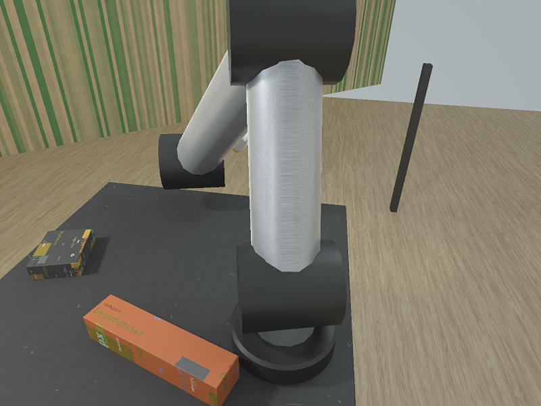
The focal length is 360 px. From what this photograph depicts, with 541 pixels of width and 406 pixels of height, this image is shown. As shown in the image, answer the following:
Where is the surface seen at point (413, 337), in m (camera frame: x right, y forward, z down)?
(0.622, 1.586, 0.586)

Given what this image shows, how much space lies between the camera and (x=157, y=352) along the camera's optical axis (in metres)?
0.408

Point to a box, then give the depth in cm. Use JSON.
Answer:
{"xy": [61, 254], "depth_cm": 56.7}

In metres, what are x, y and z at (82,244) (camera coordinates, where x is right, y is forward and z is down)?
(-0.303, 0.588, 0.067)

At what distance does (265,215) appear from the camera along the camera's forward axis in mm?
374

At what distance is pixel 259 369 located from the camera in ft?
1.361

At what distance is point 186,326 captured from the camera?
0.489 m

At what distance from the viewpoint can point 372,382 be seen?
140.5 centimetres

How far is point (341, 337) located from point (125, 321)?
0.275 metres

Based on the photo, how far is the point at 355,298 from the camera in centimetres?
177.3

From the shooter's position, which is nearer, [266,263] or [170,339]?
[266,263]

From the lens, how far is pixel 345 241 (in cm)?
65.7

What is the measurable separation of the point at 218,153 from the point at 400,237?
1.890 meters

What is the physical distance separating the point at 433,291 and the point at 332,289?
65.49 inches

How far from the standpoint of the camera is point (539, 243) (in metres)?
2.189

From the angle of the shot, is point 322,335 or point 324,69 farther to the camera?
point 322,335

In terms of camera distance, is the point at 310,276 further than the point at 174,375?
No

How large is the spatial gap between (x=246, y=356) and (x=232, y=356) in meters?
0.019
